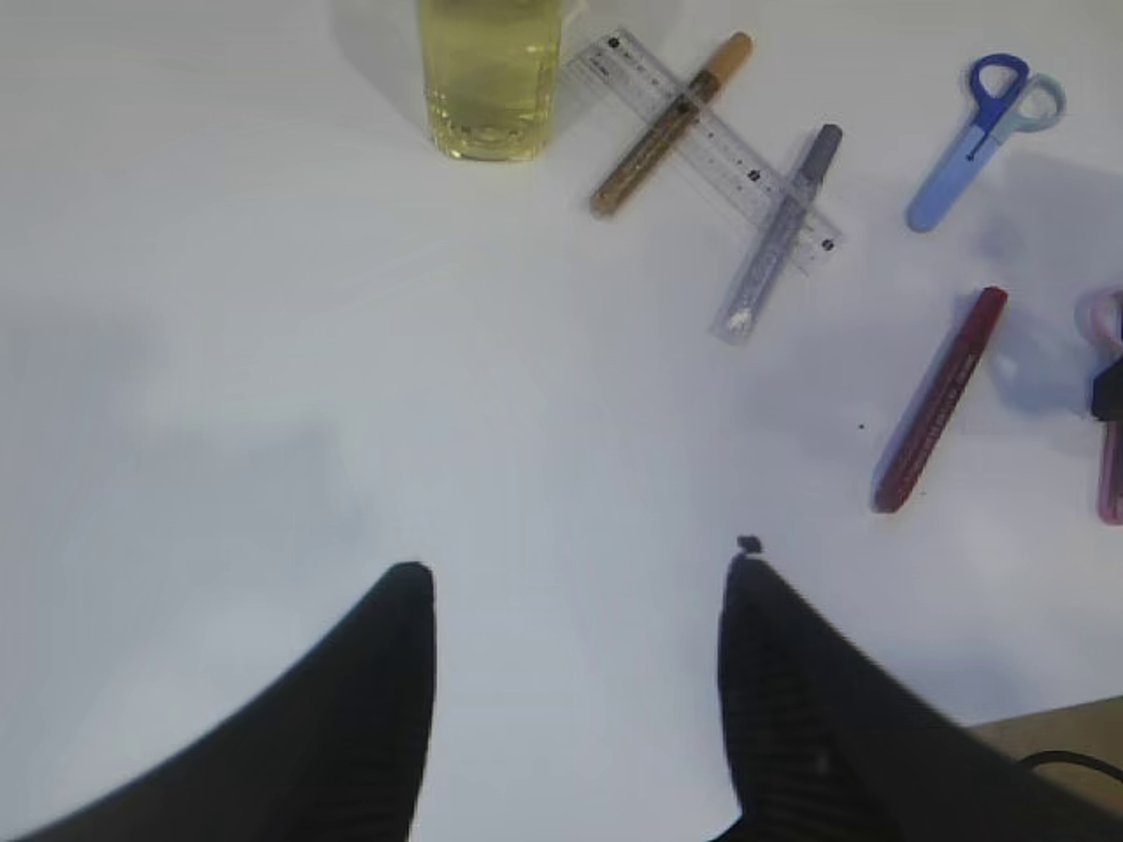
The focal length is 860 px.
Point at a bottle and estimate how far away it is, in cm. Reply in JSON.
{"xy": [488, 51], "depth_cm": 35.5}
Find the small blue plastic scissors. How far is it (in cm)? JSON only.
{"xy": [1001, 118], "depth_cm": 46.2}
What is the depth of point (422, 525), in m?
0.382
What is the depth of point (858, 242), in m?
0.440
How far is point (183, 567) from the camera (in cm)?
36.9
